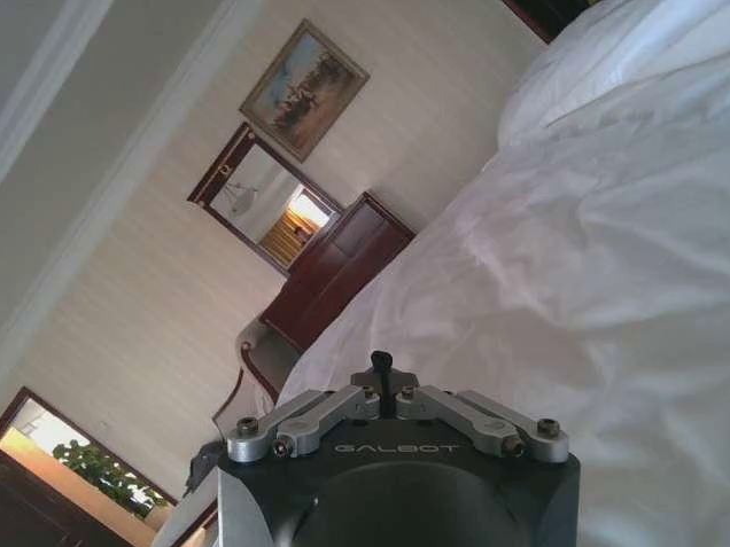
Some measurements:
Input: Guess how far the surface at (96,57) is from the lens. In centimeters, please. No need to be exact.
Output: 247 centimeters.
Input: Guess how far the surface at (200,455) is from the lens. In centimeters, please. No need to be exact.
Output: 366 centimeters.
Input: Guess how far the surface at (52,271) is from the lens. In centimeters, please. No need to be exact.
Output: 355 centimeters.
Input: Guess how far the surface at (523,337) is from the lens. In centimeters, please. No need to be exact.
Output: 43 centimeters.
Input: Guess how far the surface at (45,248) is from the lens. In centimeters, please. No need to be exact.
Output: 333 centimeters.
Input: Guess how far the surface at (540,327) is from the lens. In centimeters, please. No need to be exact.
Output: 42 centimeters.
